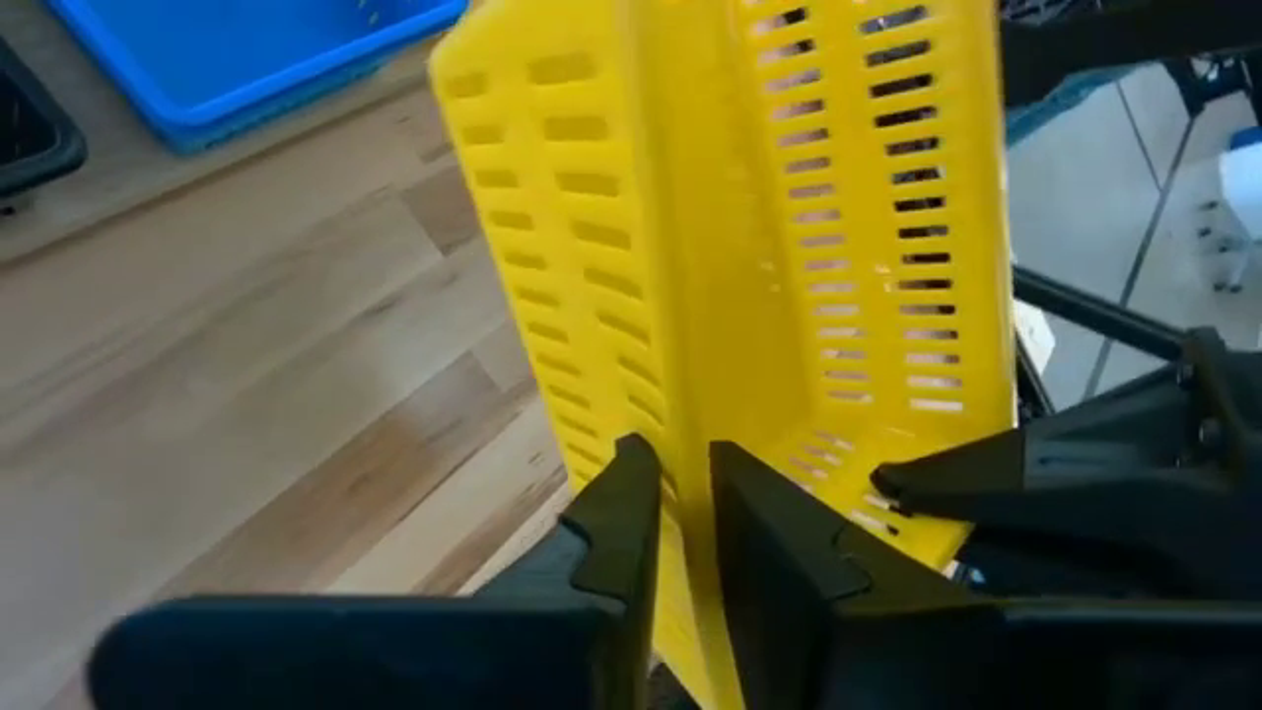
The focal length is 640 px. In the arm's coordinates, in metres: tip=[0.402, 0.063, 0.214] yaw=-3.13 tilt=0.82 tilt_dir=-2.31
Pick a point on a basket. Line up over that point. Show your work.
Basket: at (217, 62)
Where the gripper would land: (363, 490)
Gap right in the picture ≈ -0.080 m
Gap up in the picture ≈ 0.180 m
Picture right, in the arm's axes = (cos(yaw), sin(yaw)) = (cos(-3.13), sin(-3.13)) = (-1.000, -0.012)
Picture up, in the arm's axes = (-sin(yaw), cos(yaw)) = (0.012, -1.000)
Move = gap right × picture right + gap up × picture up = -0.080 × (-1.000, -0.012) + 0.180 × (0.012, -1.000) = (0.082, -0.179) m
Target = tip + move = (0.402, 0.063) + (0.082, -0.179) = (0.484, -0.116) m
Distance to move = √(0.082² + (-0.179)²) = 0.197 m
Lined up to begin with (within 0.02 m)? 0.197 ≥ 0.02, so no
